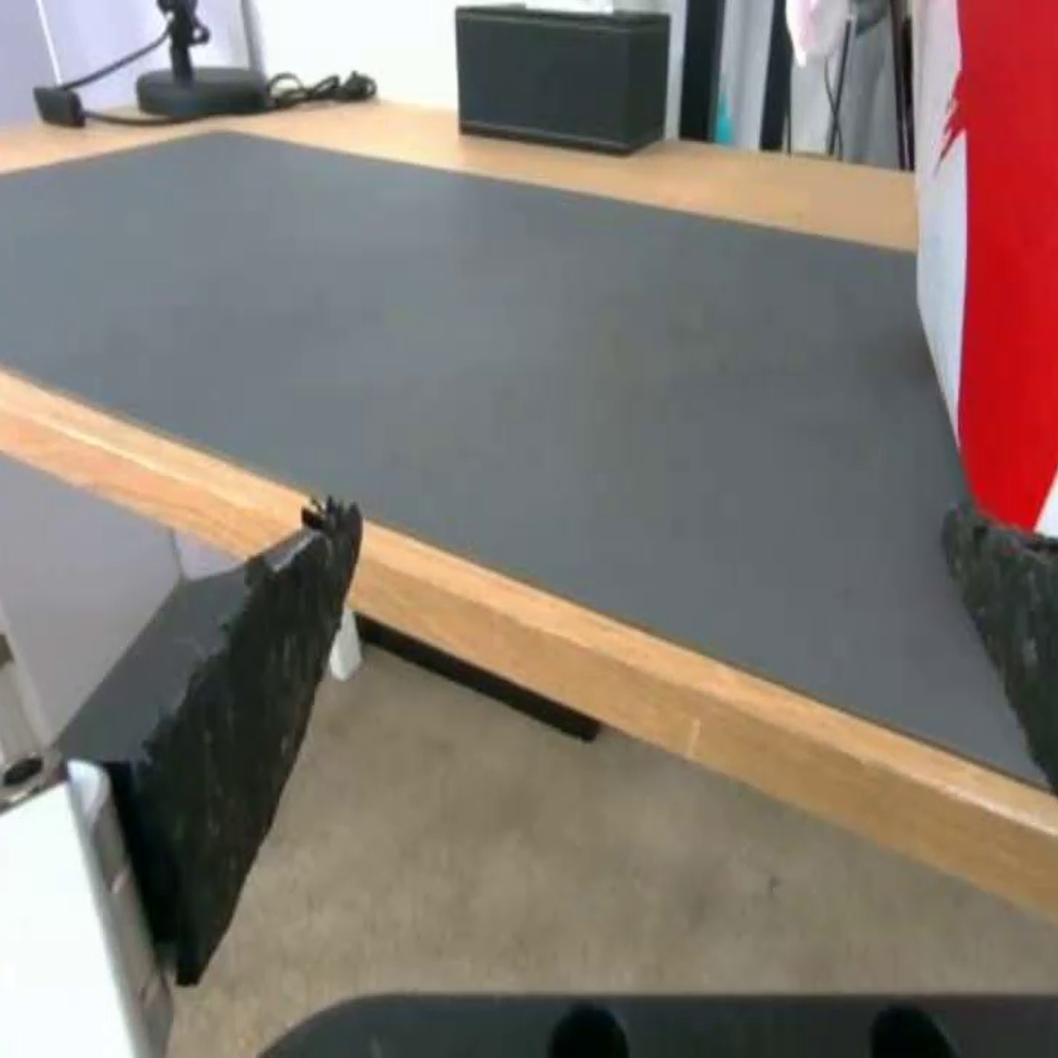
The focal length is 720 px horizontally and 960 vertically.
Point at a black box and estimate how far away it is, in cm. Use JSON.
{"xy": [565, 78], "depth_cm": 73.4}
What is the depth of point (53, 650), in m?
1.09
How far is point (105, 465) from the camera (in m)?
0.34
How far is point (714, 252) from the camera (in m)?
0.53
